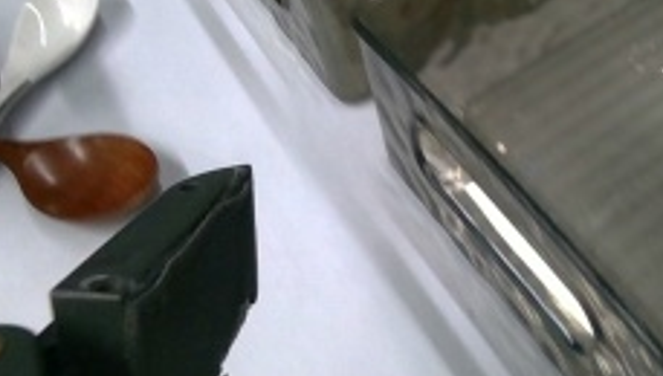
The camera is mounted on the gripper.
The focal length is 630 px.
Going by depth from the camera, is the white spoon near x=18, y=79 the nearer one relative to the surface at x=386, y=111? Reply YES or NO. NO
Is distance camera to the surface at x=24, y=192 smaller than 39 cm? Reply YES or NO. YES
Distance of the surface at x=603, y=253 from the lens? About 21.3 cm.
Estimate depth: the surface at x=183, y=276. It's about 7.5 cm away.
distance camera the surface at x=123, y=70 It's about 31.6 cm away.
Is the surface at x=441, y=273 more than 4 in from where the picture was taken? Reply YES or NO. YES
